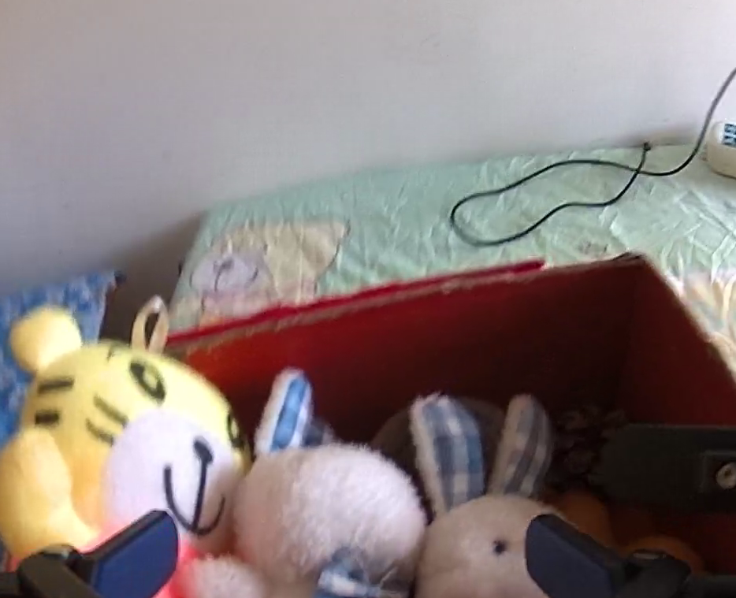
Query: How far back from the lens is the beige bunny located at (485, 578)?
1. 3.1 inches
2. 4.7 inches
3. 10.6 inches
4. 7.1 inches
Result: 4
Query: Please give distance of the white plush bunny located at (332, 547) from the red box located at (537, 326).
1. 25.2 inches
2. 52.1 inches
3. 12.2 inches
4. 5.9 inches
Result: 4
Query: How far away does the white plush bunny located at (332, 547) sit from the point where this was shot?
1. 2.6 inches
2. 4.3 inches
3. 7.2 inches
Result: 3
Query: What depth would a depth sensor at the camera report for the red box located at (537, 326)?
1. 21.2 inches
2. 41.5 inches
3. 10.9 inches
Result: 3
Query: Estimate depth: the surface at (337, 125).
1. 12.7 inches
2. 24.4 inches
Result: 2
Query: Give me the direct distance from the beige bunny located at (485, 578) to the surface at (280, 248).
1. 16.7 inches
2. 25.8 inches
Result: 1
